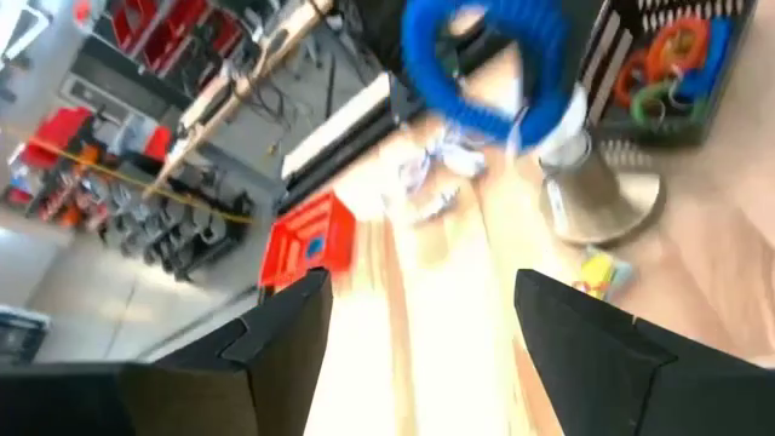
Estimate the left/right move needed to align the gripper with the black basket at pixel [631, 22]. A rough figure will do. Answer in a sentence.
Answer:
Laterally, the black basket at pixel [631, 22] lies away from the gripper tips by 220 mm to the right.
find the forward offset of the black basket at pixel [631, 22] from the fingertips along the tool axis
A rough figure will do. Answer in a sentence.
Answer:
The remaining forward travel before the fingers are even with the black basket at pixel [631, 22] is 319 mm.
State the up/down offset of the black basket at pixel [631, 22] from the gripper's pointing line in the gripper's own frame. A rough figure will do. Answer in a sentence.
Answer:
To line the gripper up with the black basket at pixel [631, 22] in its own frame, it must move 108 mm up.
